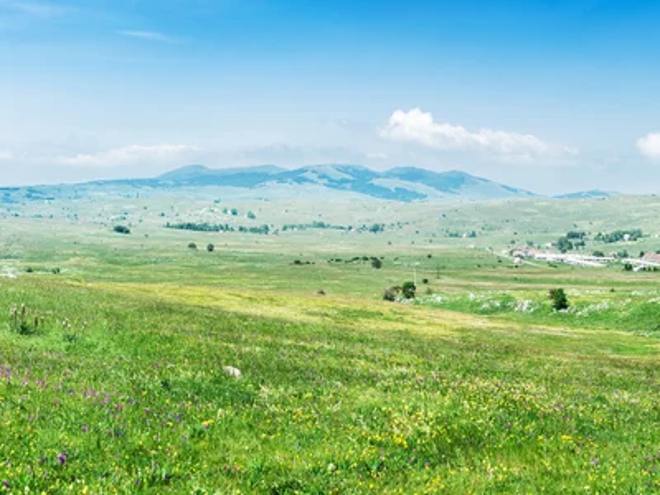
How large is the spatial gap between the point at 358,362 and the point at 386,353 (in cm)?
639

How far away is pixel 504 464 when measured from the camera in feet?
44.4

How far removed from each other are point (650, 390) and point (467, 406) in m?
16.4

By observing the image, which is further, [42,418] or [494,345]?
[494,345]

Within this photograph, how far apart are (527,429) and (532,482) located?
4.19m

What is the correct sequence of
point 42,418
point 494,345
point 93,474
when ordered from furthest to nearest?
point 494,345 → point 42,418 → point 93,474

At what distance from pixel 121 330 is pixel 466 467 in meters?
20.8

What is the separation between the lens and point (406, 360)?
1279 inches

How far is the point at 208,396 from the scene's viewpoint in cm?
1766

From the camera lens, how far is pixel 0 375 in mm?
16003

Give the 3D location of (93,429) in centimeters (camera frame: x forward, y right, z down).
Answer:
(1294, -492, 379)

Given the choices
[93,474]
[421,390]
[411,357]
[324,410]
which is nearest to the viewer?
[93,474]

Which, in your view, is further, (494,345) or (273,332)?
(494,345)

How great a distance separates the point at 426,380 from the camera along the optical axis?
2388cm

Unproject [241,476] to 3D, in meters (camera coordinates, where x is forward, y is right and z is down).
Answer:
(11.69, -1.65, 4.26)

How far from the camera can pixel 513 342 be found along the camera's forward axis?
223 feet

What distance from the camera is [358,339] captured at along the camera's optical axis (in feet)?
148

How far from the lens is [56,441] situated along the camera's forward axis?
11909 millimetres

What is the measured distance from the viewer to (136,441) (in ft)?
41.1

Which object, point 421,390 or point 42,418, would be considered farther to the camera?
point 421,390

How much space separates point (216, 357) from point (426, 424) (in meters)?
12.5

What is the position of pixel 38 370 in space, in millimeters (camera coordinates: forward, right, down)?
(17667, -8289, 3502)

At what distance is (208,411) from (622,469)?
9.28 meters
